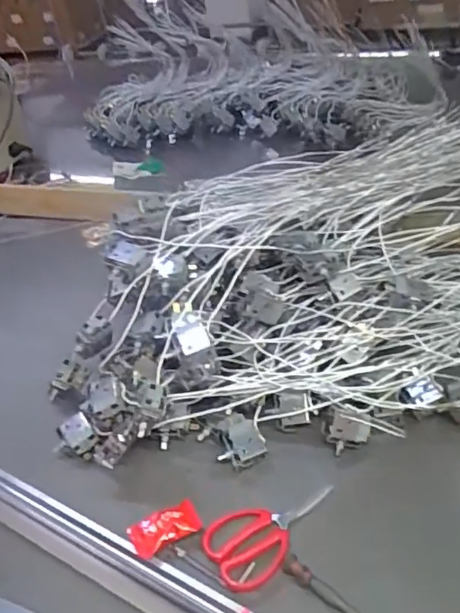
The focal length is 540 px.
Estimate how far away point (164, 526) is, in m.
0.533
